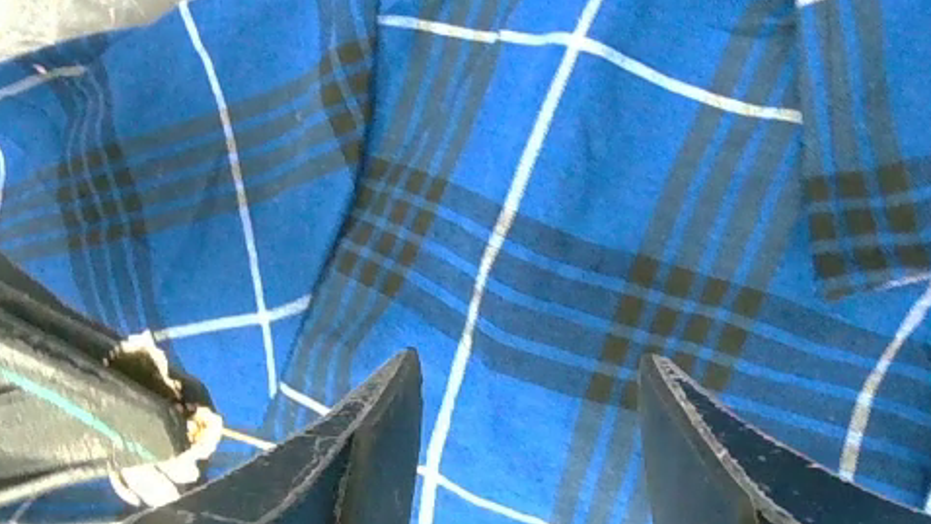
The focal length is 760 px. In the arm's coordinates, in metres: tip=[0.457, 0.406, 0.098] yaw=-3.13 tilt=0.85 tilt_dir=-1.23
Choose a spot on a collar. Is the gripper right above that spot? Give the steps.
Collar: pixel (914, 53)
Spot straight below the gripper: (615, 324)
Error right in the image ≈ 0.074 m
Error up in the image ≈ 0.067 m
Image right, in the arm's axes = (cos(yaw), sin(yaw)) = (cos(-3.13), sin(-3.13)) = (-1.000, -0.012)
Image up, in the arm's axes = (-sin(yaw), cos(yaw)) = (0.012, -1.000)
Move = error right * image right + error up * image up = 0.074 * (-1.000, -0.012) + 0.067 * (0.012, -1.000) = (-0.073, -0.068) m
New position = tip + move = (0.457, 0.406) + (-0.073, -0.068) = (0.384, 0.338) m
Length of the move = sqrt((-0.073)^2 + (-0.068)^2) = 0.100 m
Lined up (within 0.02 m)? 0.100 >= 0.02, so no
